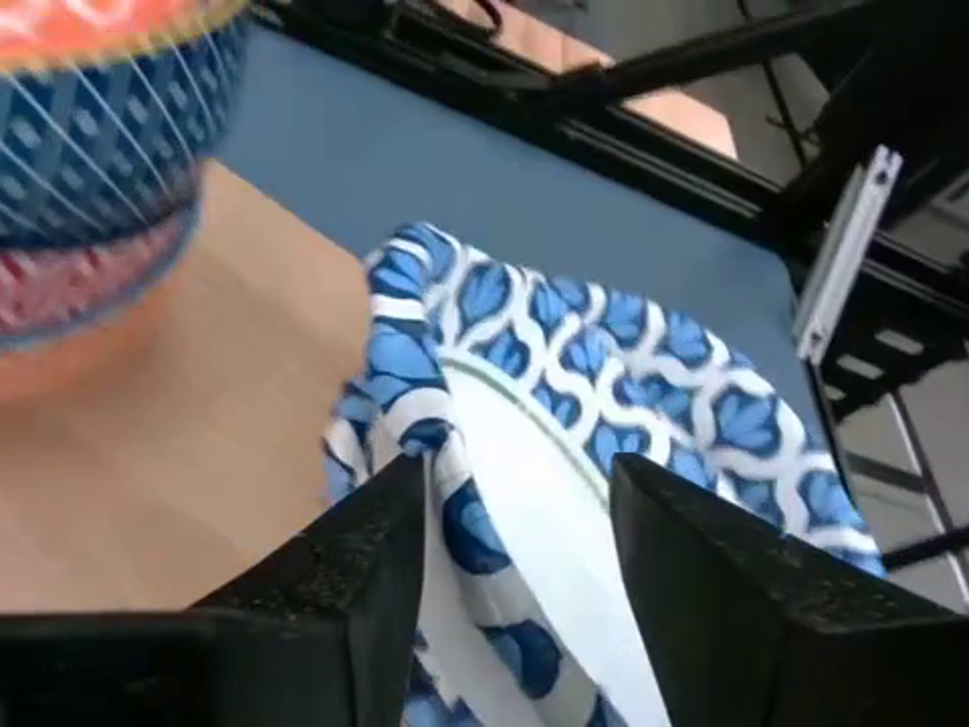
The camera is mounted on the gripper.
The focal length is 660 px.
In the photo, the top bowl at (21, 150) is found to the left of the gripper.
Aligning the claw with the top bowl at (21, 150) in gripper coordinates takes 3.3 in to the left and 2.1 in up.
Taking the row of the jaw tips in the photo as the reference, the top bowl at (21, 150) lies above it.
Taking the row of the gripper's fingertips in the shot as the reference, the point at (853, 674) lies below it.
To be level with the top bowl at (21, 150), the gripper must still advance 0.6 in.
